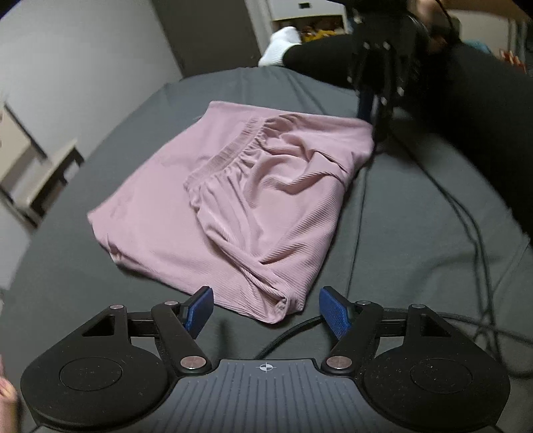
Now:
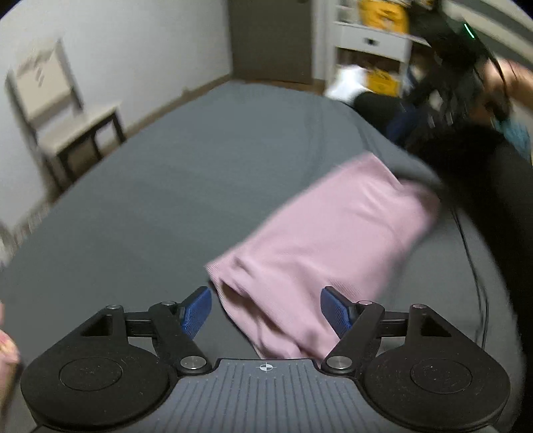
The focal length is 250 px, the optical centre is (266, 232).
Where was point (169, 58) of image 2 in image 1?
[116, 83]
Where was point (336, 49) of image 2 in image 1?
[274, 23]
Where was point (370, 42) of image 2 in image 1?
[305, 5]
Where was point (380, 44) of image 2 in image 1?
[313, 5]
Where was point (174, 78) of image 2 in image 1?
[126, 100]
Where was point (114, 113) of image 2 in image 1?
[74, 149]
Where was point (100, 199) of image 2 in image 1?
[65, 225]
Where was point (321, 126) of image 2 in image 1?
[254, 88]
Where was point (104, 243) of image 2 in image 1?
[71, 261]
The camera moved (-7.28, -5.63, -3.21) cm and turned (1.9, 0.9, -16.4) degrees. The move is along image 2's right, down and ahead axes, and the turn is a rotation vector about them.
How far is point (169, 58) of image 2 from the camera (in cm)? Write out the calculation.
Same point in image 1: (116, 83)
Lens distortion: too large to triangulate
Depth by eye ≈ 145.9 cm
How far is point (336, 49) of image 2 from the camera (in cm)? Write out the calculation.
Same point in image 1: (274, 23)
Lens distortion: too large to triangulate
Depth by eye ≈ 143.0 cm
